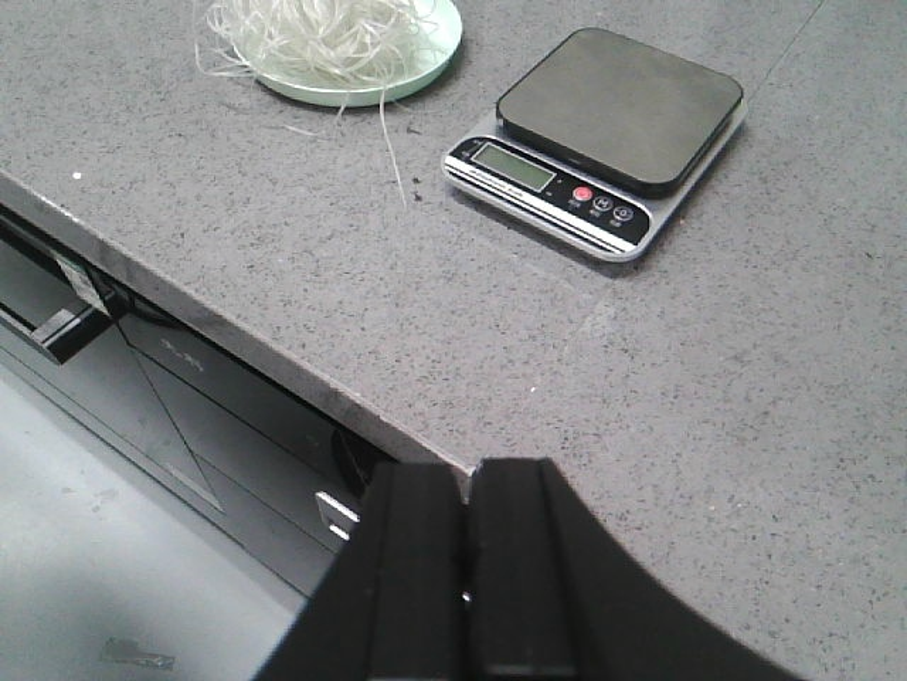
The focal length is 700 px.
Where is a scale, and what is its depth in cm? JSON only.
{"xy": [603, 138], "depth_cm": 46.1}
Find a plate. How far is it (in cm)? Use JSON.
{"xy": [442, 24], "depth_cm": 58.0}
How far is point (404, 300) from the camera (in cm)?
41.7
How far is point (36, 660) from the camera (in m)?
1.051
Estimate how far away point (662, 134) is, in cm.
46.5
